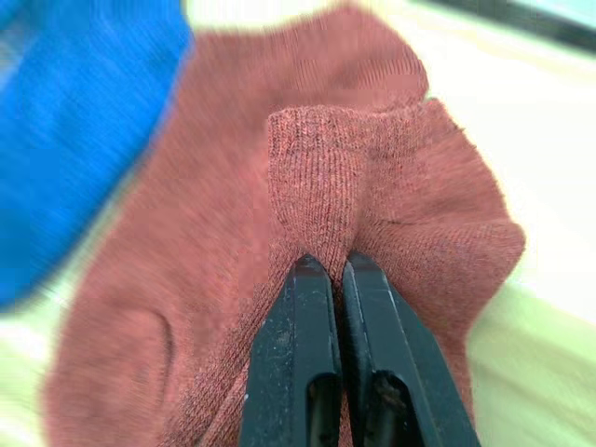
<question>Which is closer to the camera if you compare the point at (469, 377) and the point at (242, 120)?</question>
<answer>The point at (469, 377) is closer.</answer>
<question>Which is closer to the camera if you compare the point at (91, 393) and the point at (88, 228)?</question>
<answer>The point at (91, 393) is closer.</answer>
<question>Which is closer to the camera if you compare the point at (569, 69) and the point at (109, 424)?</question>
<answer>The point at (109, 424) is closer.</answer>
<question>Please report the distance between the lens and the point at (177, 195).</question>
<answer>Its depth is about 0.123 m.</answer>
